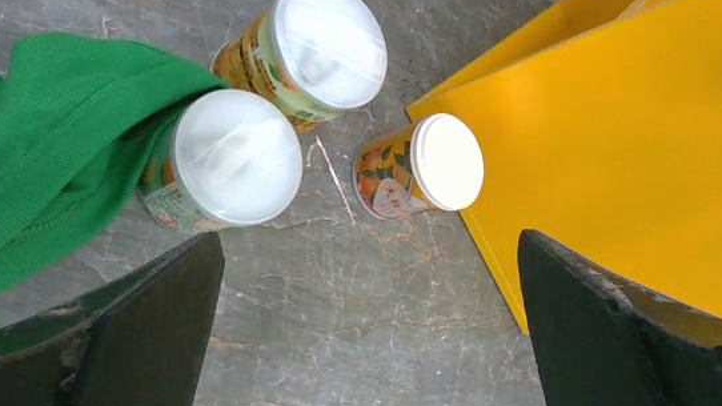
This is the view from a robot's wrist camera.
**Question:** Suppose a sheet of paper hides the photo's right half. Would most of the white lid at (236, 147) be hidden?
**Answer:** no

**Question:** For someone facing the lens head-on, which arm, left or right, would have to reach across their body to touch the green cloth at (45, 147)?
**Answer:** left

